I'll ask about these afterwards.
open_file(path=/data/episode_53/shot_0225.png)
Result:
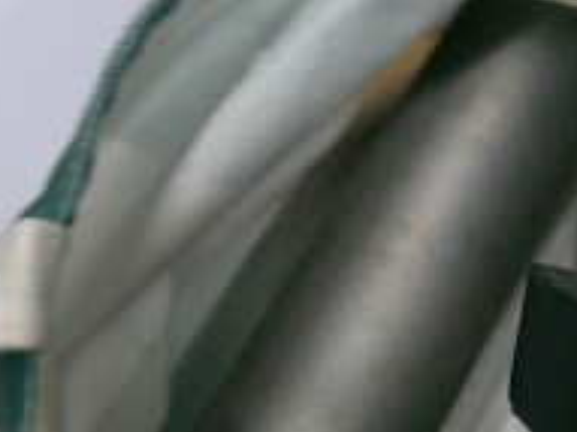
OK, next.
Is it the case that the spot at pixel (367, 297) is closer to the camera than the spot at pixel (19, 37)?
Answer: yes
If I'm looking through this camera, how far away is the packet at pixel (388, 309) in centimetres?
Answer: Roughly 16.1 centimetres.
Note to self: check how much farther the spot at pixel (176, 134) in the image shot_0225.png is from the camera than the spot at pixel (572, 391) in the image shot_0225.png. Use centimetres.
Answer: The spot at pixel (176, 134) in the image shot_0225.png is 7.6 centimetres farther back.
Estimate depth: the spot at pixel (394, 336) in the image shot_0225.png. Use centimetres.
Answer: Close to 15.8 centimetres.
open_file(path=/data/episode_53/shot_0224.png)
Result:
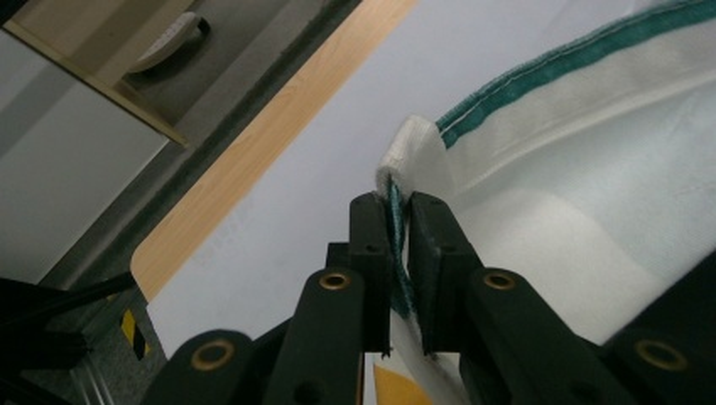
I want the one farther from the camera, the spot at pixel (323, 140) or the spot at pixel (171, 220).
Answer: I think the spot at pixel (171, 220).
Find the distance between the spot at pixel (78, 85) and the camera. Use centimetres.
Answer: Estimated at 105.9 centimetres.
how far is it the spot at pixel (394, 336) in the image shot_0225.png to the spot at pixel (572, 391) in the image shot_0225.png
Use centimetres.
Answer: Just about 6.9 centimetres.
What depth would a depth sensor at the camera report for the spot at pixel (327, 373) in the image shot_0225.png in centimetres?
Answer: Roughly 15.6 centimetres from the viewpoint.
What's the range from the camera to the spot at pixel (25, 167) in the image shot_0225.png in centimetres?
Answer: Around 26.9 centimetres.
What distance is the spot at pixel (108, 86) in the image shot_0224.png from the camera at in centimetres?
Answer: Somewhere near 113.2 centimetres.
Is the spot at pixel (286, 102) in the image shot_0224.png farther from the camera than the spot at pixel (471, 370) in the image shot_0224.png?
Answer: yes
